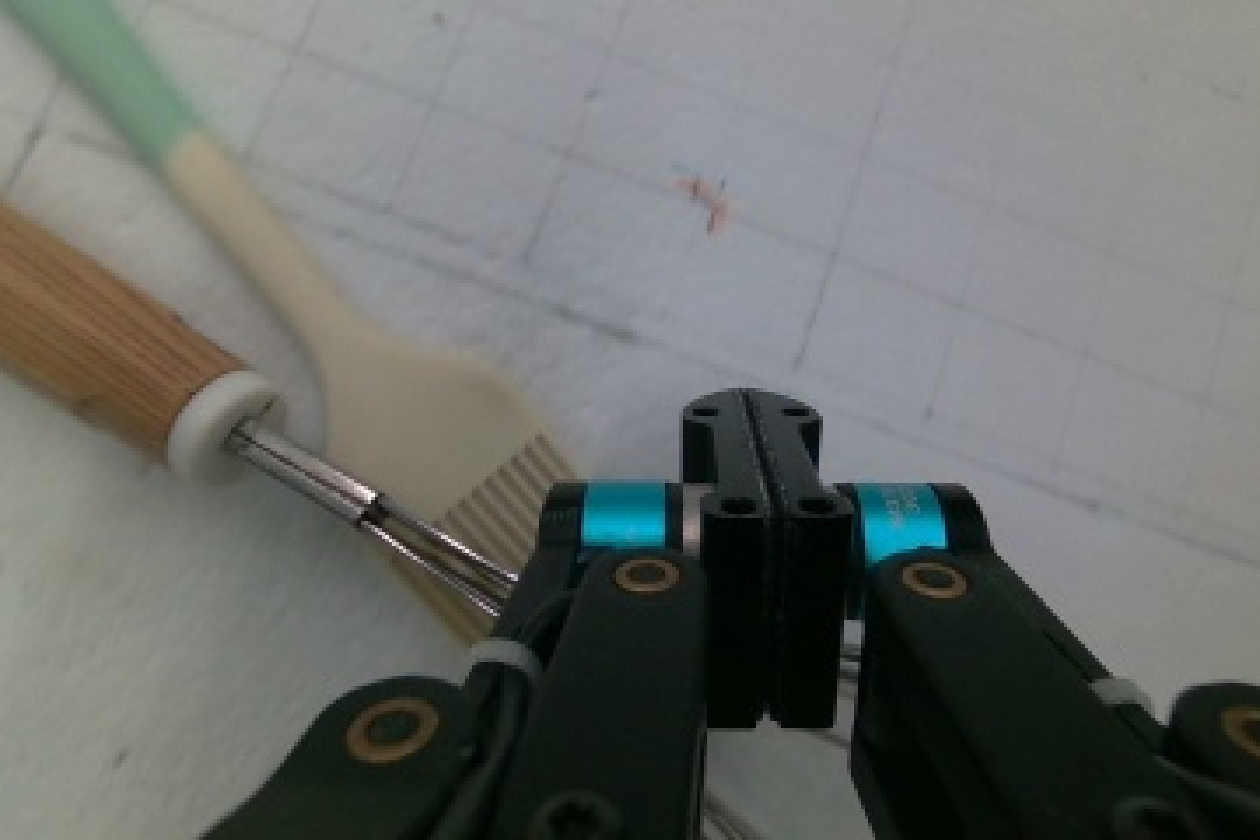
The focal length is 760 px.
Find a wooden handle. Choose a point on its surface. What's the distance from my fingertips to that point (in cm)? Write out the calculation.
Where the fingertips would meet: at (733, 470), depth ~ 11.4 cm
Wooden handle: at (47, 313), depth ~ 10.7 cm
Forward = object depth - fingertip depth = 10.7 - 11.4 = -0.7 cm
Right of the fingertips ~ -9.8 cm
Down from the fingertips ~ -2.3 cm
Straight-line distance = sqrt(forward**2 + right**2 + down**2) = sqrt((-0.7)**2 + (-9.8)**2 + (-2.3)**2) = 10.1 cm
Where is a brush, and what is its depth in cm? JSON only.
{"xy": [435, 428], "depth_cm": 11.8}
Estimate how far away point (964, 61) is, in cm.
13.6
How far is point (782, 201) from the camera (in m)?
0.13
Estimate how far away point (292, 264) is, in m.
0.12
